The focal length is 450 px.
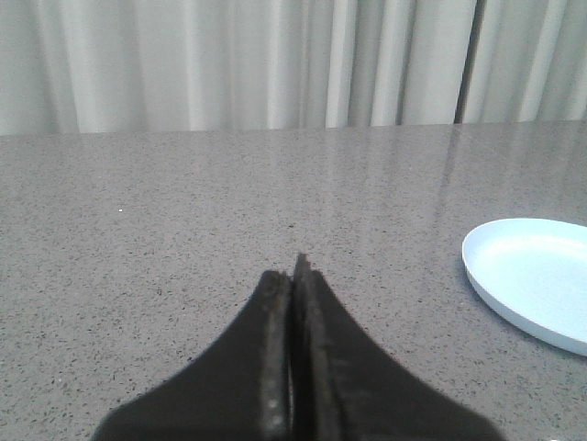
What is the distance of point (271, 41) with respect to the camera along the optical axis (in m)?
0.724

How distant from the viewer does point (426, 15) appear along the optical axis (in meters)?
0.777

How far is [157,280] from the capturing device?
1.272 ft

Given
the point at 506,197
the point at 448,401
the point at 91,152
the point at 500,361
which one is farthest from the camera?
the point at 91,152

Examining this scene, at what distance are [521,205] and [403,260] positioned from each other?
8.31 inches

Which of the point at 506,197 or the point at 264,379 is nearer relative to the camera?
the point at 264,379

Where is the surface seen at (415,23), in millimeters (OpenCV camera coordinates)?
(209, -307, 787)

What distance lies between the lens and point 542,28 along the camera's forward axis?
2.621ft

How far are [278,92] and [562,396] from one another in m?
0.596

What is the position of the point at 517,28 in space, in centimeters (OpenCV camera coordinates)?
(39.7, -30.6, 80.7)

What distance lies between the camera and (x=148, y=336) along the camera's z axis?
0.327 metres

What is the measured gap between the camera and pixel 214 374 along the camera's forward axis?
7.0 centimetres

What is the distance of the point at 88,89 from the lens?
0.700 meters

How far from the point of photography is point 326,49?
2.485 ft

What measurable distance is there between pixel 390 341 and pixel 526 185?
0.373m

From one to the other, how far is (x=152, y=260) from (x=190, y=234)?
5.3 cm

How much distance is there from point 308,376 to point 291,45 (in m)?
0.714

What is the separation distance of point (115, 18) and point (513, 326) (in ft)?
2.167

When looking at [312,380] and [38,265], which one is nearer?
[312,380]

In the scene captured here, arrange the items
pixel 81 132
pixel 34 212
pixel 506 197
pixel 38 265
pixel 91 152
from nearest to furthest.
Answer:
pixel 38 265 → pixel 34 212 → pixel 506 197 → pixel 91 152 → pixel 81 132

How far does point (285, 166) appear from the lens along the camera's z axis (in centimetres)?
63.0

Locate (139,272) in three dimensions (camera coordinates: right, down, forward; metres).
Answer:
(-0.136, 0.064, 0.398)

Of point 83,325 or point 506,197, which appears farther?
point 506,197
